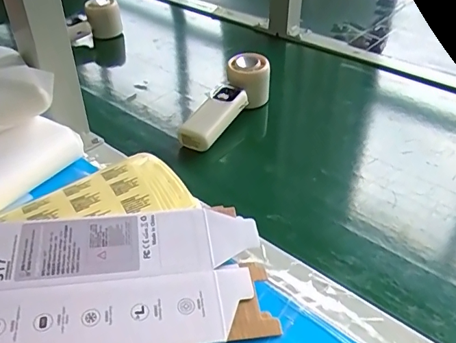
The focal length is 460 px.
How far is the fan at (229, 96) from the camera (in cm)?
57.1
